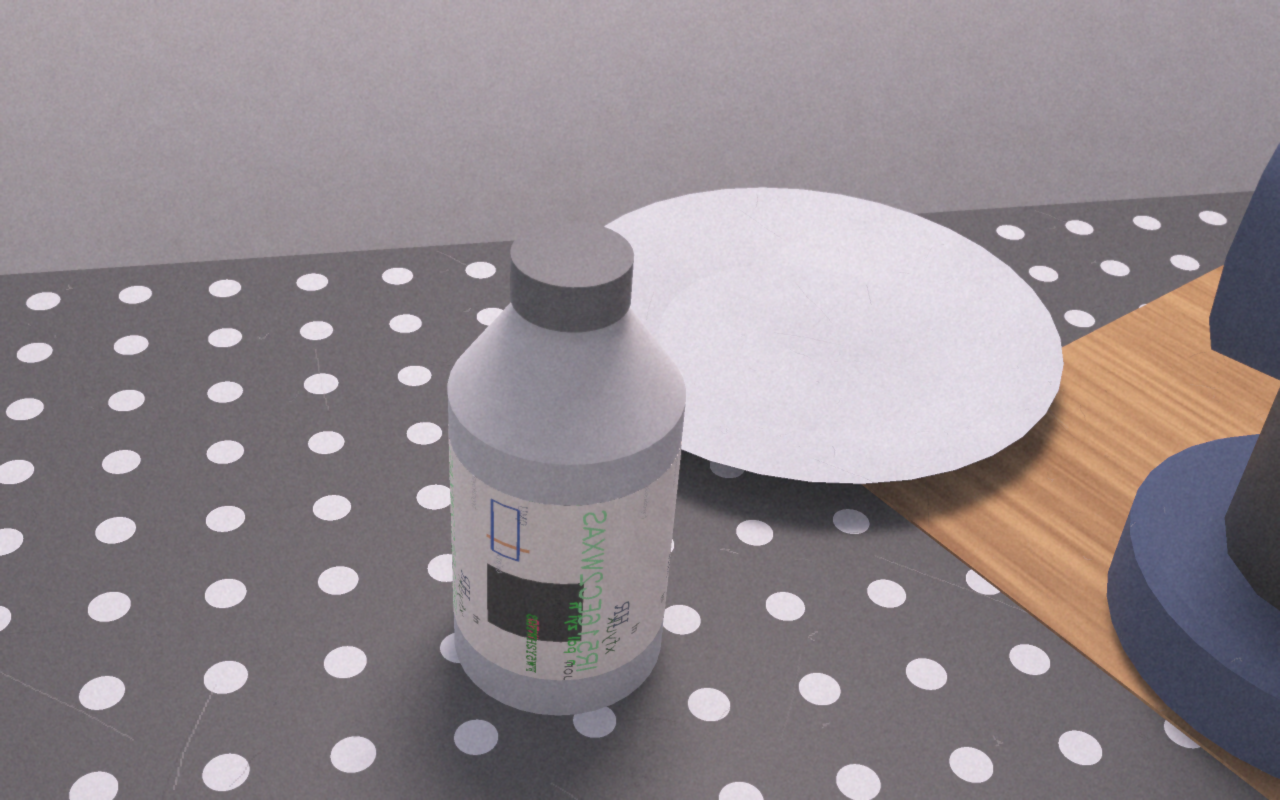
Q1. Compare the bottle @ 563,480 with the plate @ 838,334: which one is closer to the camera?
A1. the bottle

Q2. Order the point at 1075,263 and the point at 784,665 by distance to the camera: which is closest?
A2. the point at 784,665

Q3. depth of the point at 1268,295
Roughly is fine. Don't use digits.
A3. thirty-five centimetres

Q4. Hey, which is nearer the camera, the point at 1114,558 or the point at 829,308?
A4. the point at 1114,558

Q5. Which is closer: the point at 1048,351, the point at 912,717?
A5. the point at 912,717

